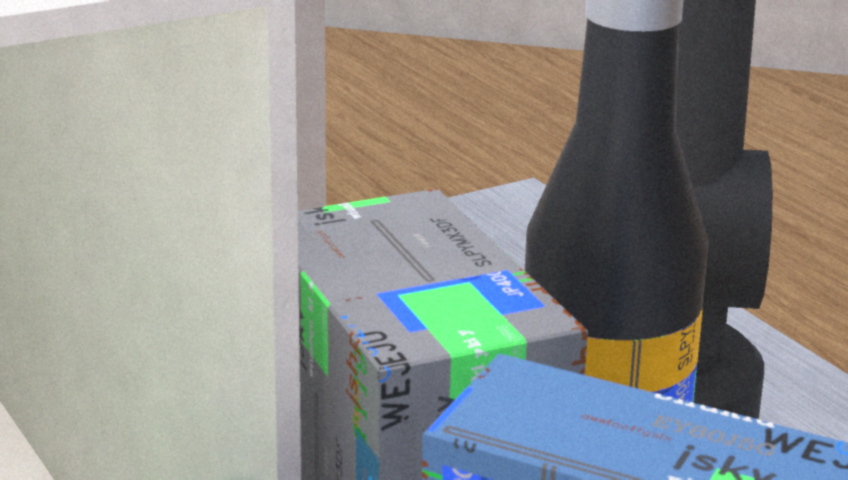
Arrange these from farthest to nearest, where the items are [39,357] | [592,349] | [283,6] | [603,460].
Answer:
[39,357], [592,349], [283,6], [603,460]

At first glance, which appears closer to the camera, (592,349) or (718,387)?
(592,349)

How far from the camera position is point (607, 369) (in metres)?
0.569

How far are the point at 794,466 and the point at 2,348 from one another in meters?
0.420

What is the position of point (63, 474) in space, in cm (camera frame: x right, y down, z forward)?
(-13.6, 8.8, 66.3)

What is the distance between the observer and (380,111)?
3.507 metres

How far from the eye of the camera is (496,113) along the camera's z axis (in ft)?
11.514

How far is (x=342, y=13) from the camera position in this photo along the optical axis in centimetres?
394.7

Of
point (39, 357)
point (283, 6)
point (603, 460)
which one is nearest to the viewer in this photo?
point (603, 460)

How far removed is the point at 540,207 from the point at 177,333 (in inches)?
5.15

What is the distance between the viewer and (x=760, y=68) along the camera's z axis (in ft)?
12.385

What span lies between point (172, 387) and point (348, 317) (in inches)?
3.65

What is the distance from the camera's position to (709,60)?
2.159 feet

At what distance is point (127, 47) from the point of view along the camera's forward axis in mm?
502

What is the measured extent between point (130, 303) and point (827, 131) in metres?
3.049

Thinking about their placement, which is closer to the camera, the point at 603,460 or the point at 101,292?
the point at 603,460

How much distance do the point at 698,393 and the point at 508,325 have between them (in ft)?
0.831

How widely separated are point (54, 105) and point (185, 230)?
10.9 cm

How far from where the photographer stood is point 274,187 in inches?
17.00

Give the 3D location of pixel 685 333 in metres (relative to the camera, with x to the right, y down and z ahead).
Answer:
(0.085, 0.030, 0.574)

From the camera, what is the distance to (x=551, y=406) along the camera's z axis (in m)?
0.385

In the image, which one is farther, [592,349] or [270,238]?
[592,349]

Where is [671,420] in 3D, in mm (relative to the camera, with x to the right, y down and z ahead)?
(54, 39, 381)
